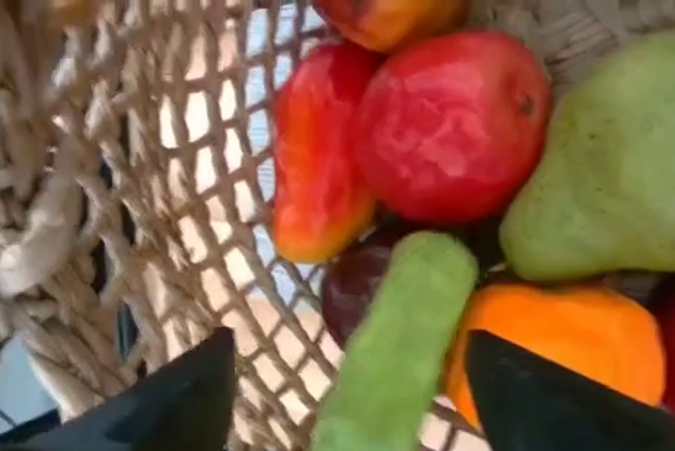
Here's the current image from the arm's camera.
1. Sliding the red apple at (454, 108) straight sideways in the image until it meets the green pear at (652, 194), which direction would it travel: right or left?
right
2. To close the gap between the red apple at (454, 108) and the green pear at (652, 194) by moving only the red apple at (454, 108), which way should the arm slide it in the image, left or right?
right
